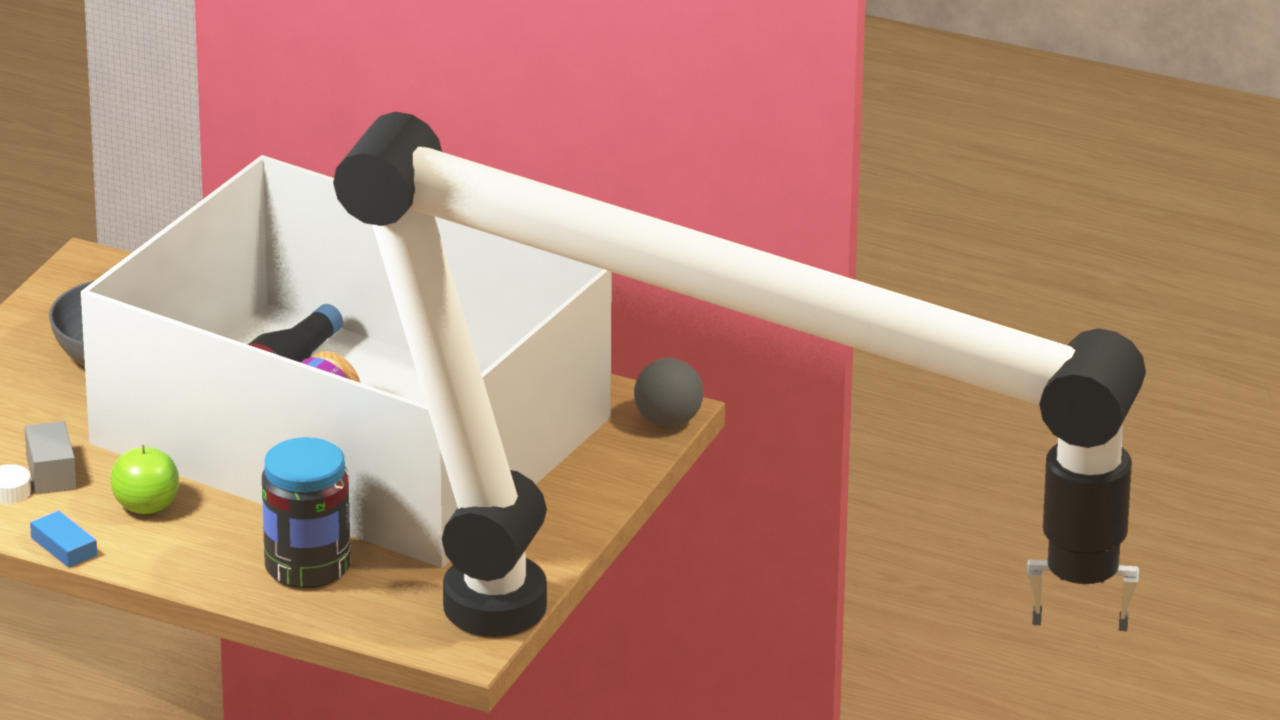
Judging from the image, the jar near column 306, row 512 is about 0.14m long.
Width-wise, the jar near column 306, row 512 comes in at 0.08m.
To grasp the ball near column 668, row 392, the gripper must open about 0.06m.
